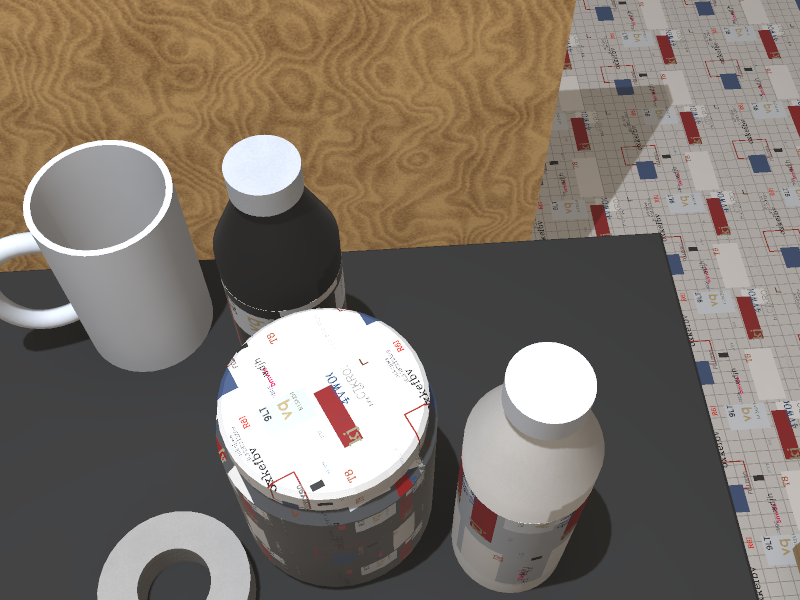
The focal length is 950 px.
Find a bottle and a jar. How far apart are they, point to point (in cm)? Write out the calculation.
Bottle: pixel (527, 468), depth ~ 32.5 cm
Jar: pixel (329, 444), depth ~ 35.0 cm
Difference across the image ~ 7.0 cm
Depth difference = 35.0 - 32.5 = 2.5 cm
Straight-line distance = sqrt(difference across the image**2 + depth difference**2) = sqrt(7.0**2 + 2.5**2) = 7.4 cm
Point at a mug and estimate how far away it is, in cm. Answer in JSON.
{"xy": [125, 283], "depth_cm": 42.2}
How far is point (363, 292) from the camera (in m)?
0.51
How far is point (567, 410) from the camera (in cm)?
30.3
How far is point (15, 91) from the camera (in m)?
0.79
